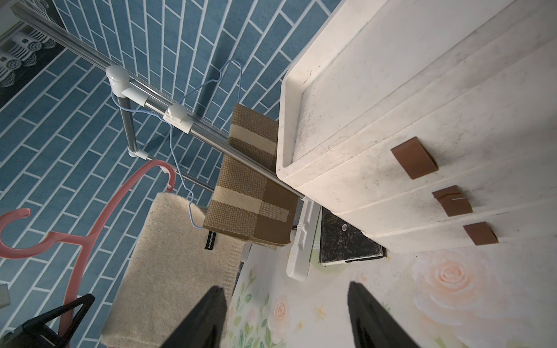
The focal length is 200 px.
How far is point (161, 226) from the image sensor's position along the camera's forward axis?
1.358 ft

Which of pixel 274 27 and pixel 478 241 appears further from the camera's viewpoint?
pixel 274 27

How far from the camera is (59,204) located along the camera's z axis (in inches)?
22.28

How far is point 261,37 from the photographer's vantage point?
0.440 m

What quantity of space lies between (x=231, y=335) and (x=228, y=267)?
34.0 cm

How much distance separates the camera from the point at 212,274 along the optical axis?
43.4 cm

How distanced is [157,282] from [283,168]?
0.357 metres

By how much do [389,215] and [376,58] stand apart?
173 millimetres

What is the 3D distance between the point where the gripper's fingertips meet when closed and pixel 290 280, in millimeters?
470

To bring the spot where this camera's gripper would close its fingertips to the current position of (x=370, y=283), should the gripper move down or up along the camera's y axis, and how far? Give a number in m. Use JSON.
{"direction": "down", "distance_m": 0.123}

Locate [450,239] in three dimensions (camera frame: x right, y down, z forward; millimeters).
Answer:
(228, 75, 263)

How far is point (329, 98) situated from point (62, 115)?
0.810 meters

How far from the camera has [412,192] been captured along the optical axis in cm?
20.9

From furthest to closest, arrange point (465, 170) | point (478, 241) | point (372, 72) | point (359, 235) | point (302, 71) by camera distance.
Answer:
point (359, 235) → point (302, 71) → point (478, 241) → point (372, 72) → point (465, 170)

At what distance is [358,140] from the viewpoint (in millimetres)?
170

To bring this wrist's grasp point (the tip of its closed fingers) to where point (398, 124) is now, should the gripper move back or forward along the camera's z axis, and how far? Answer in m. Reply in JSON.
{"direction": "forward", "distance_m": 0.055}

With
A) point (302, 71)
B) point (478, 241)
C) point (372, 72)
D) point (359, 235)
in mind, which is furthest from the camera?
point (359, 235)

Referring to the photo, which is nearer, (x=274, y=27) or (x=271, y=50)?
(x=274, y=27)

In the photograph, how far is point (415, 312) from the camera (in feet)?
0.925

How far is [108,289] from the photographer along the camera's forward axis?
1.964 ft

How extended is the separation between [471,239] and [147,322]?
1.762 ft

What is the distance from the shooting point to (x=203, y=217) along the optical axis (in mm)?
449

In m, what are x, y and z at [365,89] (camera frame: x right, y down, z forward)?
(0.085, -0.086, 0.198)

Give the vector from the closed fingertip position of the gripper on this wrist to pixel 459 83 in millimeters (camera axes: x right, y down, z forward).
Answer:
(108, -105, 23)

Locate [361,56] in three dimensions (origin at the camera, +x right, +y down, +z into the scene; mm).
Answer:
(96, -137, 232)

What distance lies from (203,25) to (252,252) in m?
0.677

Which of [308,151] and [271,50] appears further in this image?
[271,50]
